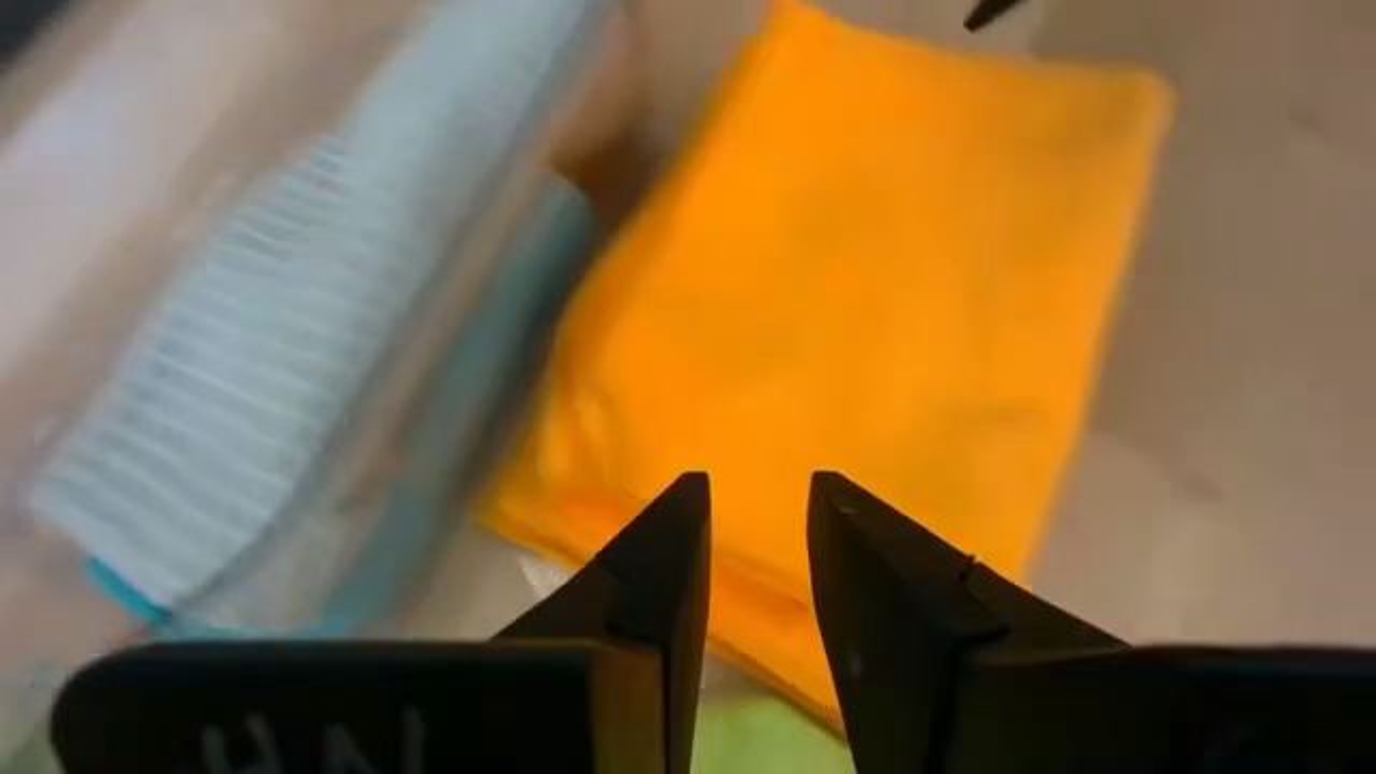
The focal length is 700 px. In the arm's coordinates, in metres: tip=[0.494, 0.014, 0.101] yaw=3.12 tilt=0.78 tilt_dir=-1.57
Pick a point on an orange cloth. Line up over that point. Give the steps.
Orange cloth: pixel (843, 302)
Going straight down, the gripper lands at: (740, 597)
Gap right in the picture ≈ 0.034 m
Gap up in the picture ≈ 0.088 m
Picture right, in the arm's axes = (cos(yaw), sin(yaw)) = (cos(3.12), sin(3.12)) = (-1.000, 0.022)
Picture up, in the arm's axes = (-sin(yaw), cos(yaw)) = (-0.022, -1.000)
Move = gap right × picture right + gap up × picture up = 0.034 × (-1.000, 0.022) + 0.088 × (-0.022, -1.000) = (-0.036, -0.087) m
Goal = tip + move = (0.494, 0.014) + (-0.036, -0.087) = (0.458, -0.073) m
Distance to move = √((-0.036)² + (-0.087)²) = 0.094 m
Lined up to begin with (within 0.02 m)? 0.094 ≥ 0.02, so no
